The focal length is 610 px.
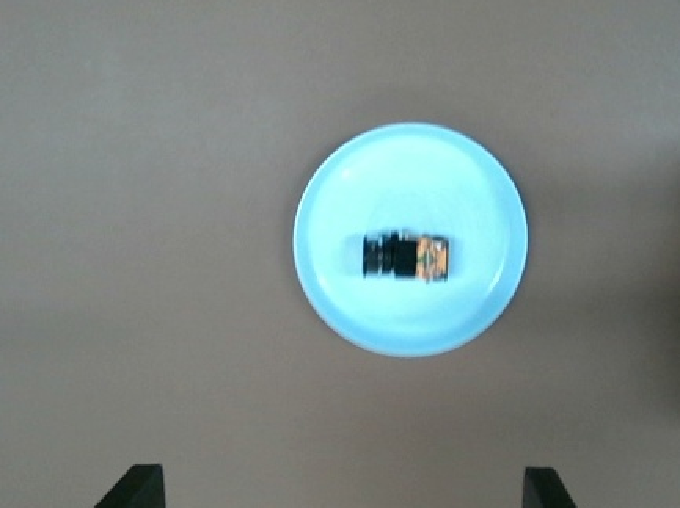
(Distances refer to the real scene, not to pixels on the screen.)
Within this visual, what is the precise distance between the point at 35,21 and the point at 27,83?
0.049 meters

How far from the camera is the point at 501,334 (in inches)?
20.05

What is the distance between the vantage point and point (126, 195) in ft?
1.677

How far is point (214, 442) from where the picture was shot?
542mm

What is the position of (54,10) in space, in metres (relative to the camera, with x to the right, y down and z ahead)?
(-0.222, -0.190, 0.492)

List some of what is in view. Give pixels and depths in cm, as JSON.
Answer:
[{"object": "light blue plate", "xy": [409, 170], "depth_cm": 48.2}, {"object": "orange switch", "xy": [407, 259], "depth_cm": 47.7}]

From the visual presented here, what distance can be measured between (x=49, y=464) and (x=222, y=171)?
0.309 m

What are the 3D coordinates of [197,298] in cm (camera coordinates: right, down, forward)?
(-12.0, 3.8, 52.1)

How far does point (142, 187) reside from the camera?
509mm

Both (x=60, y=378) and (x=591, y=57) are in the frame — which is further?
(x=60, y=378)

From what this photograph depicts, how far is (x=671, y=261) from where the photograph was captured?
48.9 centimetres

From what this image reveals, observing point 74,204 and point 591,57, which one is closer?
point 591,57

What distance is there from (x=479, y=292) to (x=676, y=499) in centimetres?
26.9

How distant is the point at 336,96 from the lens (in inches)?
19.18

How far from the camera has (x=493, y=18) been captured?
1.539ft

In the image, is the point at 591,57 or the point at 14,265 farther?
the point at 14,265

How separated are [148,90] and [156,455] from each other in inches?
12.37

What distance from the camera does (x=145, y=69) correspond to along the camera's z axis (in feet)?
1.621
